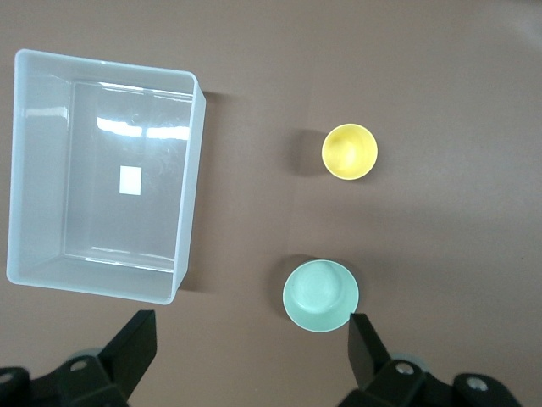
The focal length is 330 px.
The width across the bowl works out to 13 cm.
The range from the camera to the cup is 53 cm.
